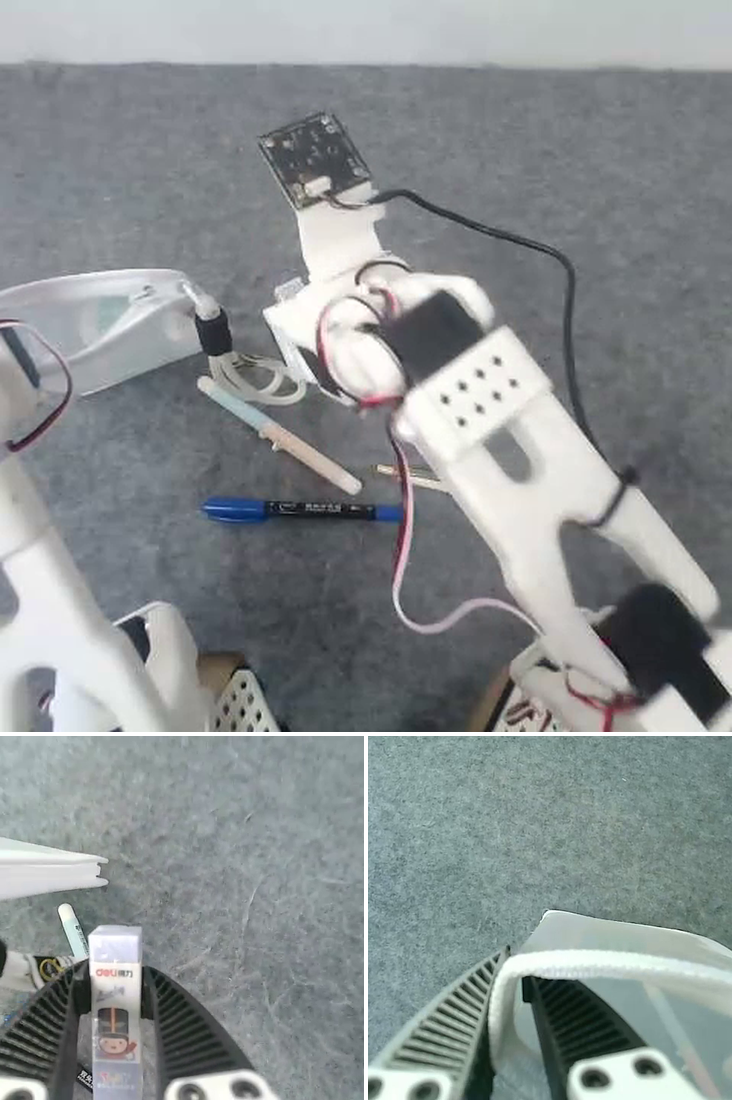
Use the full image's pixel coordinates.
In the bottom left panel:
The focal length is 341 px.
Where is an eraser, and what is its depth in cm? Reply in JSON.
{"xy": [115, 944], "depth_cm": 11.5}
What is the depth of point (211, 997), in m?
0.255
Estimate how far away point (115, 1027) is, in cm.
12.1
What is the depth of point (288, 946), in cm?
25.9
